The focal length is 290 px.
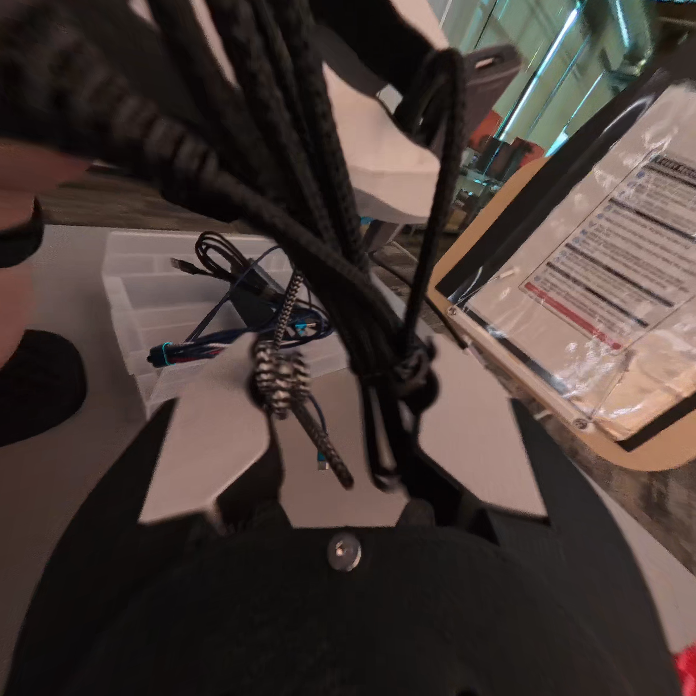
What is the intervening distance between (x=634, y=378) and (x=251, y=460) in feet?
1.302

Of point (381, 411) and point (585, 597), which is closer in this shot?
point (585, 597)

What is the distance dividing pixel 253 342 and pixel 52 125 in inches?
3.04

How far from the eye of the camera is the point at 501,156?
3.858 m

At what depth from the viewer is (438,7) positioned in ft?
7.636

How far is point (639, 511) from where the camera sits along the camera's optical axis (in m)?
1.523

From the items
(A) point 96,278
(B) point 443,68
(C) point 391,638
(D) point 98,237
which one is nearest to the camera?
(C) point 391,638

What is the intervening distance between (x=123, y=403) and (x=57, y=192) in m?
2.271

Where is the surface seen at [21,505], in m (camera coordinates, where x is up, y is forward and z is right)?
(-0.118, 0.218, -0.244)

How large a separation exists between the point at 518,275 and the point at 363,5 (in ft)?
1.184

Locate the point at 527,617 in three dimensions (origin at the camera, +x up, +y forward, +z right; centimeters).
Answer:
(-4.0, 4.3, 2.6)

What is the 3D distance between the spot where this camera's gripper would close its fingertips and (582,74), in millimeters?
7158

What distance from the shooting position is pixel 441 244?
402.3cm

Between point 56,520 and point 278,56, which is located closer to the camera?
point 278,56

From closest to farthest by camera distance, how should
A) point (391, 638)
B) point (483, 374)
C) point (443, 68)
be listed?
point (391, 638) → point (443, 68) → point (483, 374)

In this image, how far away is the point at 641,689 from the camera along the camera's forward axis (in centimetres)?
4.0

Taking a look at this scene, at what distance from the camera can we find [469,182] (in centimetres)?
391.9

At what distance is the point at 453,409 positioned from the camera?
8.4 centimetres

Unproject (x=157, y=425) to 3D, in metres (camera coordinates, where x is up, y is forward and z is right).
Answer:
(-0.021, 0.079, -0.052)

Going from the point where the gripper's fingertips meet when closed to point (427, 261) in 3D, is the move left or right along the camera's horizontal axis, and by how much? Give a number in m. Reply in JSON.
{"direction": "right", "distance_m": 0.022}

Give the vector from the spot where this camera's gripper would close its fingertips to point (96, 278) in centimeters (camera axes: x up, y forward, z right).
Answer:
(8.9, 25.7, -34.4)

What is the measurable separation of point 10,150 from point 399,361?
15.1 centimetres

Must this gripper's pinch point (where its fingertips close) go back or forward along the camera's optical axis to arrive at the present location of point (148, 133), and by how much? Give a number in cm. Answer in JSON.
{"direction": "back", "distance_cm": 9.8}

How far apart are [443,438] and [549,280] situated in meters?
0.367

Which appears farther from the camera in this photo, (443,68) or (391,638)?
(443,68)

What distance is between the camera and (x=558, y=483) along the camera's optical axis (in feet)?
0.214

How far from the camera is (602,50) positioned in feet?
14.467
